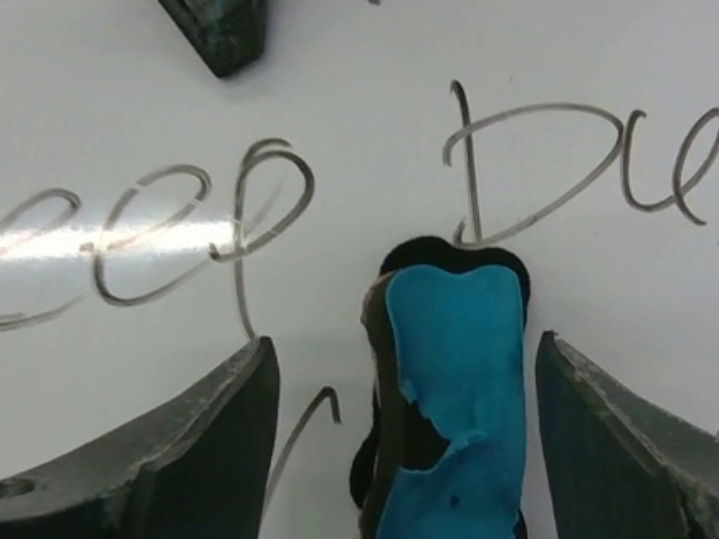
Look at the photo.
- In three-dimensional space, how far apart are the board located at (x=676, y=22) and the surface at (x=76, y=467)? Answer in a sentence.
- The board located at (x=676, y=22) and the surface at (x=76, y=467) sit about 18.5 cm from each other.
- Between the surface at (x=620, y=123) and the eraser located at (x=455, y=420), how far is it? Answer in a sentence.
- The eraser located at (x=455, y=420) and the surface at (x=620, y=123) are 9.4 cm apart.
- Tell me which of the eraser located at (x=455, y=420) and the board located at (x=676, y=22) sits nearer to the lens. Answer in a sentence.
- The nearer to the camera, of the eraser located at (x=455, y=420) and the board located at (x=676, y=22), is the eraser.
